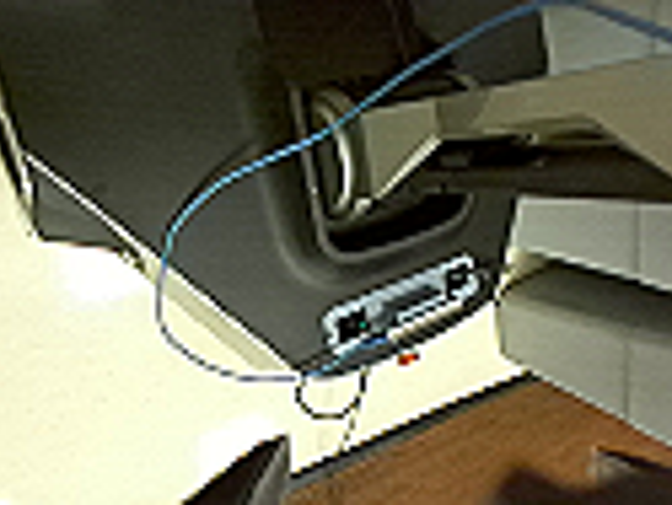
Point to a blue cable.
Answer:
(185, 206)

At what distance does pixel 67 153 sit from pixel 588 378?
3.268ft

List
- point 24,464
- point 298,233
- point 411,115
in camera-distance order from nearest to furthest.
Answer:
point 411,115
point 298,233
point 24,464

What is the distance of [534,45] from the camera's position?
649mm

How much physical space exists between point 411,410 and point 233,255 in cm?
74.7

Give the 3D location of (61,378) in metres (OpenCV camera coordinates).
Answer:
(-0.396, 0.183, 0.726)

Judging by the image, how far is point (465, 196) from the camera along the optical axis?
57.5 cm

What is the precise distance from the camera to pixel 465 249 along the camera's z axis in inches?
23.92

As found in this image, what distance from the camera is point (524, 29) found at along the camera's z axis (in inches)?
25.12

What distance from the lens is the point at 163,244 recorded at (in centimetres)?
43.4

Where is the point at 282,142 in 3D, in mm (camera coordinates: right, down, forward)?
(-49, -102, 454)

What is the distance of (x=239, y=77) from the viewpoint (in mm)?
451

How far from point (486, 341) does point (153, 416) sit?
0.752 m

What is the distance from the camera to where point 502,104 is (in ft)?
0.982

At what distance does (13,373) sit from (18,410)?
2.29 inches

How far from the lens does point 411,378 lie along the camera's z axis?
1053 millimetres

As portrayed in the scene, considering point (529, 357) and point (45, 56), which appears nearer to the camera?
point (45, 56)

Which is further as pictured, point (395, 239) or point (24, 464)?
point (24, 464)

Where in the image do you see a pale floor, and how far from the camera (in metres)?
(29, 389), 0.711 metres
